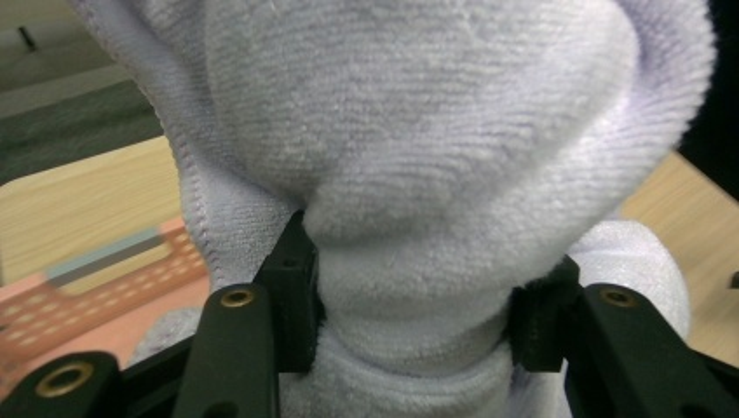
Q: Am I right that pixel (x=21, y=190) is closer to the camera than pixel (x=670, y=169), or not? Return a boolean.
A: true
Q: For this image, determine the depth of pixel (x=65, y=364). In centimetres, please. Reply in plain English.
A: Maybe 5.7 cm.
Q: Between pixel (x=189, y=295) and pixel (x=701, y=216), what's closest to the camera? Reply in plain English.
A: Pixel (x=189, y=295) is nearer the lens.
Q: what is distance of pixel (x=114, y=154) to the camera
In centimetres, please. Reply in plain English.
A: Somewhere near 43.0 cm.
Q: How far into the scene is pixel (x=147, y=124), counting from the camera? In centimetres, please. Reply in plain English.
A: About 124.6 cm from the camera.
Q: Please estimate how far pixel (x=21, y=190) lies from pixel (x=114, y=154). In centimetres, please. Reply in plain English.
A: The distance is about 9.2 cm.
